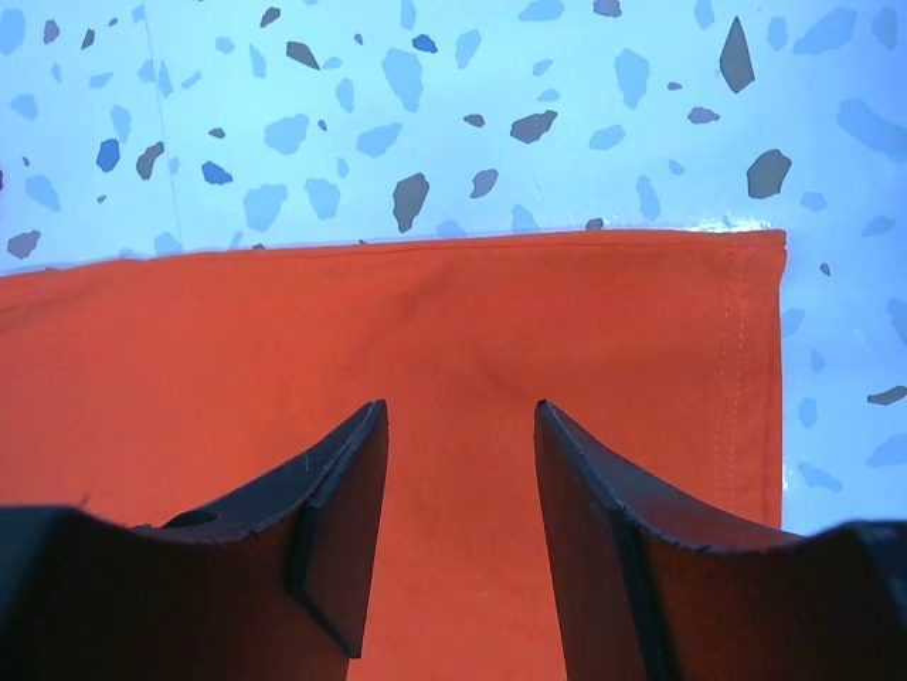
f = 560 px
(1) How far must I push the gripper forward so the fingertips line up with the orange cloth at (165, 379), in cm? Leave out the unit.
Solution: 7.6
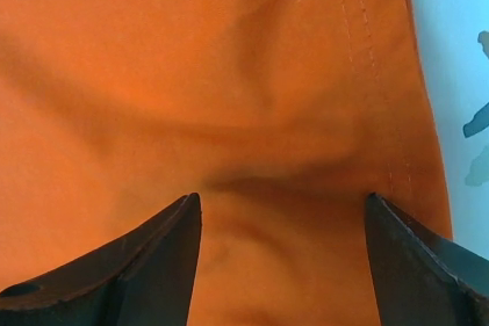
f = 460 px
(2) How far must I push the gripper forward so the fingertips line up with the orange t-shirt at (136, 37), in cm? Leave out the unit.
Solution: 4.8
